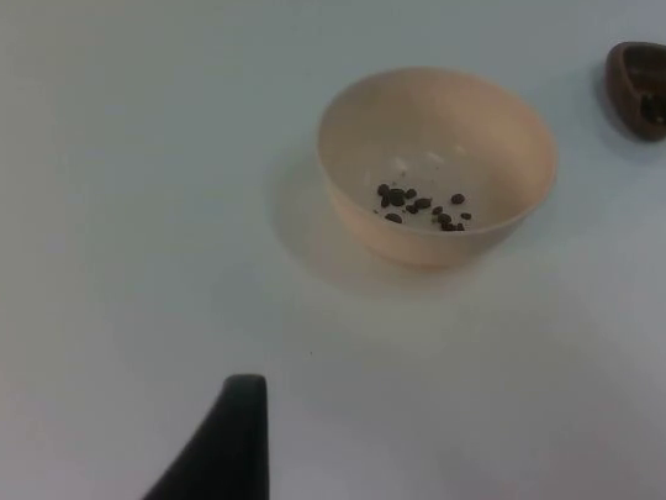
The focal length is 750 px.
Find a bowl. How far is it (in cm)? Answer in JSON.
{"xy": [437, 132], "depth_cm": 52.9}
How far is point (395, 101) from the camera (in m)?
0.516
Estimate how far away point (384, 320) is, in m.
0.463
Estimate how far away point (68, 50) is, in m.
0.625
